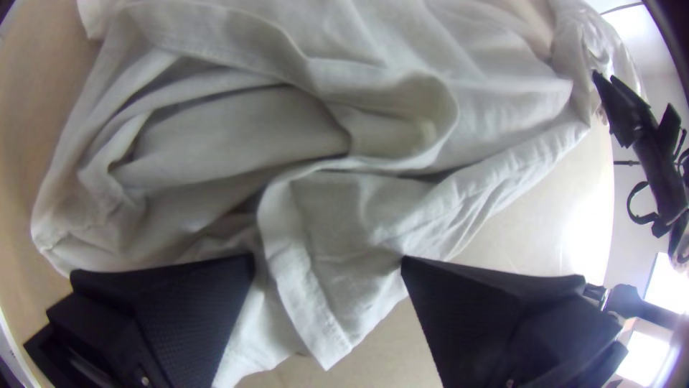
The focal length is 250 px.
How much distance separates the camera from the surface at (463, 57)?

10.0 cm.

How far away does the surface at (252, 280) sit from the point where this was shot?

10.0 cm.

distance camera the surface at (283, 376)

13.2 cm.

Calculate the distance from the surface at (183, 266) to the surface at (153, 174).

4.5 cm.

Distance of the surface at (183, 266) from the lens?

6.5 cm.

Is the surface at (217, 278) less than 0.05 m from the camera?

Nope.

